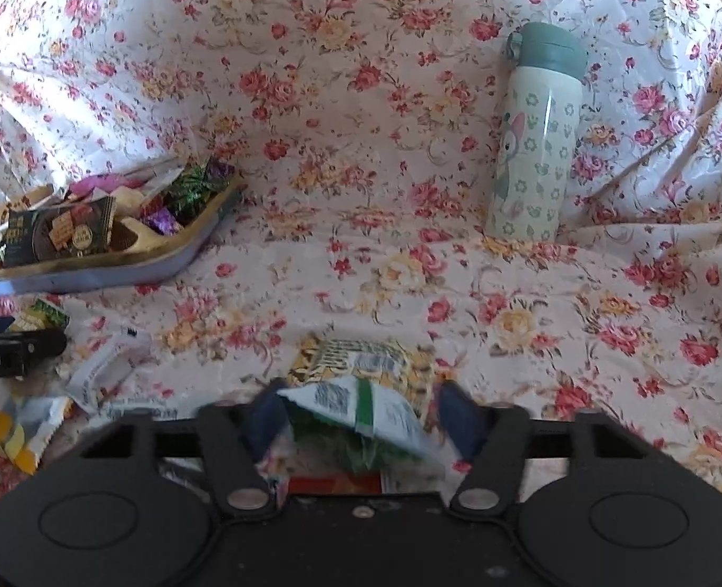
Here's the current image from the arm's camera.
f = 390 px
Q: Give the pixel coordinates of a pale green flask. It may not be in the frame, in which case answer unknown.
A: (534, 139)
